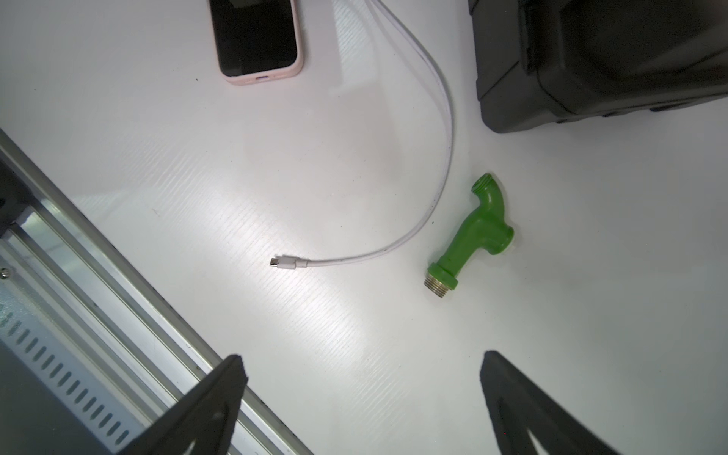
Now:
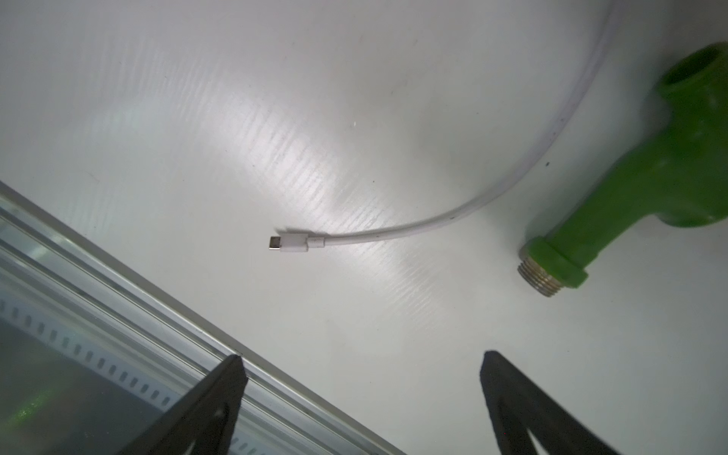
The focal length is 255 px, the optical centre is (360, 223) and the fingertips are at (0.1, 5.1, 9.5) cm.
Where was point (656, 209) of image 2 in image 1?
[481, 244]
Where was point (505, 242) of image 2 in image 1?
[417, 267]
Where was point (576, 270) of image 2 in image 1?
[452, 278]
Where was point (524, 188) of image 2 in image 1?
[423, 235]
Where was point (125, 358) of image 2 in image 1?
[108, 387]
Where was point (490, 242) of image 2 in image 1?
[408, 268]
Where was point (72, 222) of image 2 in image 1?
[123, 243]
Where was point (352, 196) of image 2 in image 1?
[326, 236]
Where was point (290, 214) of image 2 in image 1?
[285, 246]
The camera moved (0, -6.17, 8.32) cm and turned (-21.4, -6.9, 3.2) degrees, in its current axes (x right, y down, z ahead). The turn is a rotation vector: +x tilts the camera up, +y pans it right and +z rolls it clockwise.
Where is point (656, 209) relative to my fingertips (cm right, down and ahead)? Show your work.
Same point in image 1: (481, 244)
Lens distortion: small
Without the rotation = (481, 244) rotated by (21.4, 6.9, -3.2) degrees = (527, 136)
Disparity in x = 527 - 656 = -129 px
Pixels from centre = 527 - 360 = 167 px
Depth = (focal length × move right - pixels from centre × move ahead) / disparity = (255 × 0 - 167 × 8.32) / (-129) = (0 - 1389.44) / (-129) = -1389.44 / (-129) = 10.8 cm
Right of the camera = (x - centre x) × depth / focal length = (656 - 360) × 10.8 / 255 = 12.5 cm
Down from the camera = (y - centre y) × depth / focal length = (209 - 223) × 10.8 / 255 = -0.6 cm
Offset = (right, down, depth) - fingertips = (12.5, -0.6, 10.8) - (0.1, 5.1, 9.5) = (12.4, -5.7, 1.3) cm
Between the fingers? no
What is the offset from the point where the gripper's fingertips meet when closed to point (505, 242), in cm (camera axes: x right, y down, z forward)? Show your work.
Same point in image 1: (417, 267)
Lens distortion: small
Without the rotation = (417, 267) rotated by (21.4, 6.9, -3.2) degrees = (451, 166)
Disparity in y = 166 - 242 = -76 px
Pixels from centre = 166 - 223 = -57 px
Depth = (focal length × move down - pixels from centre × move ahead) / disparity = (255 × (-6.17) - (-57) × 8.32) / (-76) = (-1573.35 - (-474.24)) / (-76) = -1099.11 / (-76) = 14.5 cm
Right of the camera = (x - centre x) × depth / focal length = (505 - 360) × 14.5 / 255 = 8.2 cm
Down from the camera = (y - centre y) × depth / focal length = (242 - 223) × 14.5 / 255 = 1.1 cm
Offset = (right, down, depth) - fingertips = (8.2, 1.1, 14.5) - (0.1, 5.1, 9.5) = (8.1, -4.0, 5.0) cm
Between the fingers? no
